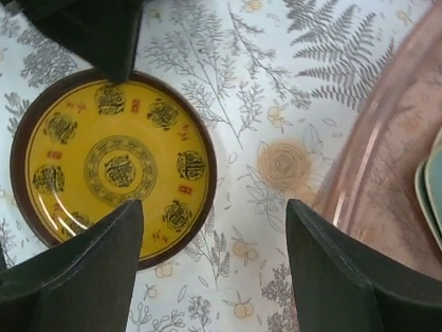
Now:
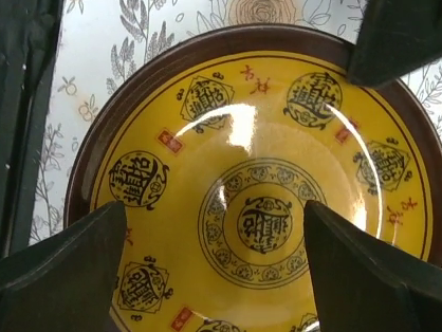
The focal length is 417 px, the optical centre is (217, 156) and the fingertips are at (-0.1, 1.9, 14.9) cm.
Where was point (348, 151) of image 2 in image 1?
[142, 115]
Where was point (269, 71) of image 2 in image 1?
[79, 98]
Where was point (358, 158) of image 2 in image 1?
[149, 115]
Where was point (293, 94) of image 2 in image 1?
[99, 102]
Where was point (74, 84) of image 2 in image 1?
[1, 189]
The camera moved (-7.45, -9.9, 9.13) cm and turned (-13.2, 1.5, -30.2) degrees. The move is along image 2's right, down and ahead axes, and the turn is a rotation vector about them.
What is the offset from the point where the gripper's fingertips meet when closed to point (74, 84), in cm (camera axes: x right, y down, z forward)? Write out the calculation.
Same point in image 1: (1, 189)
Lens distortion: small
With the camera's turn undone = (1, 189) rotated by (13.2, -1.5, 30.2) degrees = (17, -27)
Disparity in y = -27 − 84 = -111 px
Pixels from centre = -27 − 156 = -183 px
Depth = (focal length × move down − pixels from centre × move ahead) / disparity = (417 × (-9.9) − (-183) × 9.13) / (-111) = (-4128.3 − (-1670.79)) / (-111) = -2457.51 / (-111) = 22.1 cm
Right of the camera = (x − centre x) × depth / focal length = (74 − 217) × 22.1 / 417 = -7.6 cm
Down from the camera = (y − centre y) × depth / focal length = (84 − 156) × 22.1 / 417 = -3.8 cm
Offset = (right, down, depth) − fingertips = (-7.6, -3.8, 22.1) − (-0.1, 1.9, 14.9) = (-7.5, -5.7, 7.2) cm
If I closed now, would that point be between the fingertips? no
